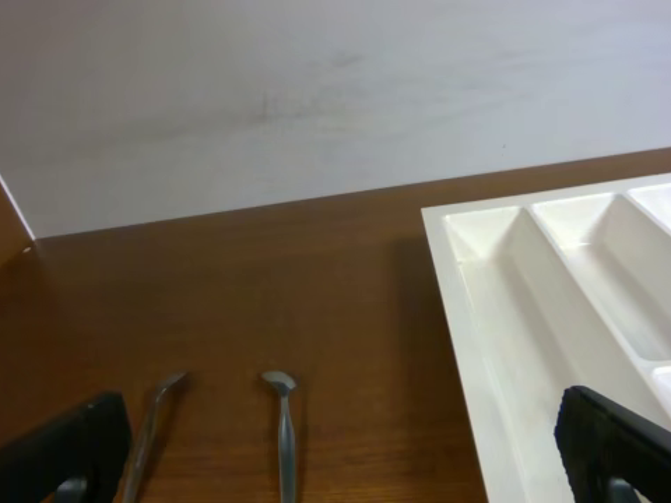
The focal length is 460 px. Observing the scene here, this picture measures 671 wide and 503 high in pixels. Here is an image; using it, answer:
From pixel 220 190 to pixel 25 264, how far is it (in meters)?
0.275

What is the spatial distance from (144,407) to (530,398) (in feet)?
0.896

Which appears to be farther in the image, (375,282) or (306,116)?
(306,116)

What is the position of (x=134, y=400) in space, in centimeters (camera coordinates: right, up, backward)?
(-15.3, -11.4, -34.9)

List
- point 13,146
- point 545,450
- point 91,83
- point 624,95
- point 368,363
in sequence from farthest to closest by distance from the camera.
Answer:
point 13,146
point 91,83
point 624,95
point 368,363
point 545,450

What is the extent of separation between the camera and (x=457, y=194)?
0.548 metres

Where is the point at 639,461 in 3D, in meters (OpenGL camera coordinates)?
(0.047, -0.033, -0.069)

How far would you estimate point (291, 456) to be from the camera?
27.5 centimetres

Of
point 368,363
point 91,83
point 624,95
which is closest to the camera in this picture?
point 368,363

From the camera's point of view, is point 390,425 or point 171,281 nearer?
point 390,425

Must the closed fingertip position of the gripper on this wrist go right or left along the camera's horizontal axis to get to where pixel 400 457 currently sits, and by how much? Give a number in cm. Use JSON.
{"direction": "right", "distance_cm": 3.7}

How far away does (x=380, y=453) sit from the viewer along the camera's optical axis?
27.0 cm

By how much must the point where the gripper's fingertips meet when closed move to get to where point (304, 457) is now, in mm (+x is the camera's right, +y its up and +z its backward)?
(-21, -93, -183)

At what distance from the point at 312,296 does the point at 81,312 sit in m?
0.252

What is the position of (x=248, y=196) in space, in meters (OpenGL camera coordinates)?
(-0.120, 0.076, -0.630)

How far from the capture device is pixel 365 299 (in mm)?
405

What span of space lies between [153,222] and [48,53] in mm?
241

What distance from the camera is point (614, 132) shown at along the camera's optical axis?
55.3cm

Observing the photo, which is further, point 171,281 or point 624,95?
point 624,95

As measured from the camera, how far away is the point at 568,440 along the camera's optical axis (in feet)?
0.297

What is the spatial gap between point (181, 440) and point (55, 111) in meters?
0.498

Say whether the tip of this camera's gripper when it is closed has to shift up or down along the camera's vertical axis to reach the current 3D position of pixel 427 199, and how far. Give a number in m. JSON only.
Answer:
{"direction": "up", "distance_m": 0.098}

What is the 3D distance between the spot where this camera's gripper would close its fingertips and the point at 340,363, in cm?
25.1

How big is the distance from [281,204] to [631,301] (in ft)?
1.398

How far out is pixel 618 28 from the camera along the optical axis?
1.643 ft

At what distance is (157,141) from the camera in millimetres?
604

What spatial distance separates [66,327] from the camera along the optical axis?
45.8 cm
